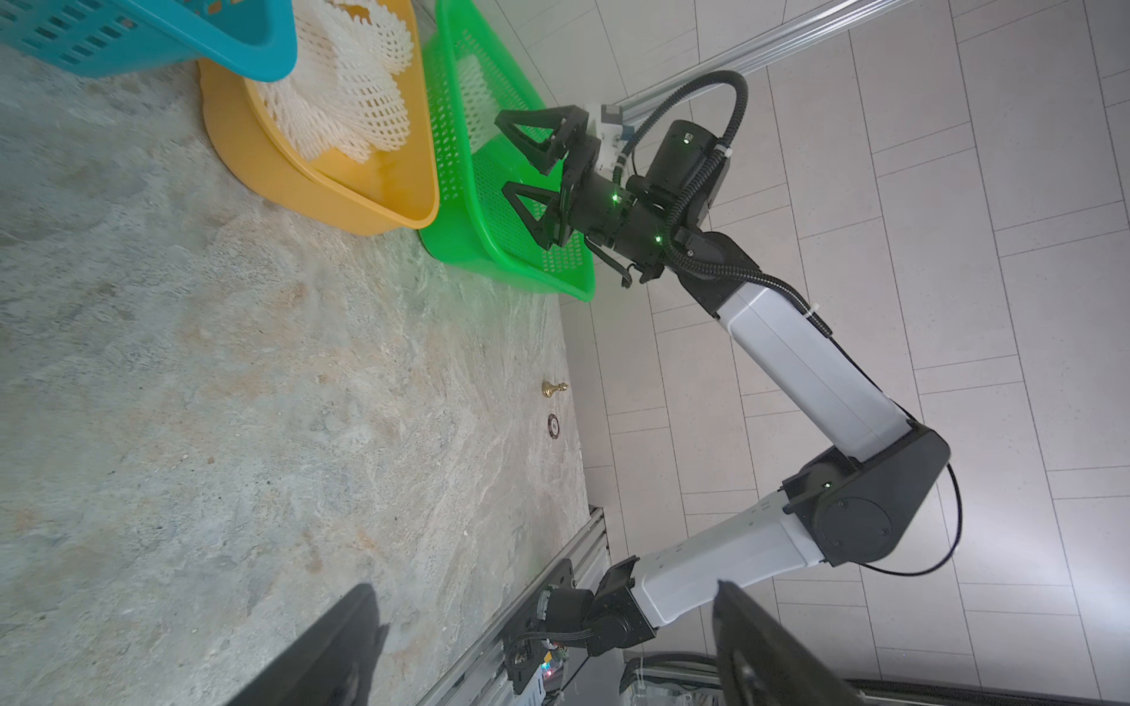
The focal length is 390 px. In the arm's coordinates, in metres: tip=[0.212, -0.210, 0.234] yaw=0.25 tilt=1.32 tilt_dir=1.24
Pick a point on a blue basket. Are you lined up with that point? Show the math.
Blue basket: at (100, 37)
Going straight down, the gripper lands at: (114, 593)
Offset right in the image ≈ -0.101 m
Offset up in the image ≈ 0.195 m
Image right, in the arm's axes = (cos(yaw), sin(yaw)) = (cos(0.25), sin(0.25)) = (0.969, 0.247)
Image up, in the arm's axes = (-sin(yaw), cos(yaw)) = (-0.247, 0.969)
Move = offset right * image right + offset up * image up = -0.101 * (0.969, 0.247) + 0.195 * (-0.247, 0.969) = (-0.146, 0.164) m
New position = tip + move = (0.212, -0.210) + (-0.146, 0.164) = (0.066, -0.046) m
Distance to move = sqrt((-0.146)^2 + 0.164^2) = 0.220 m
Lined up (within 0.02 m)? 0.220 >= 0.02, so no
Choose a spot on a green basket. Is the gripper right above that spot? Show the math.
Green basket: at (477, 236)
Going straight down, the gripper lands at: (114, 593)
Offset right in the image ≈ 0.121 m
Offset up in the image ≈ 0.277 m
Image right, in the arm's axes = (cos(yaw), sin(yaw)) = (cos(0.25), sin(0.25)) = (0.969, 0.247)
Image up, in the arm's axes = (-sin(yaw), cos(yaw)) = (-0.247, 0.969)
Move = offset right * image right + offset up * image up = 0.121 * (0.969, 0.247) + 0.277 * (-0.247, 0.969) = (0.049, 0.298) m
New position = tip + move = (0.212, -0.210) + (0.049, 0.298) = (0.261, 0.088) m
Distance to move = sqrt(0.049^2 + 0.298^2) = 0.302 m
Lined up (within 0.02 m)? 0.302 >= 0.02, so no
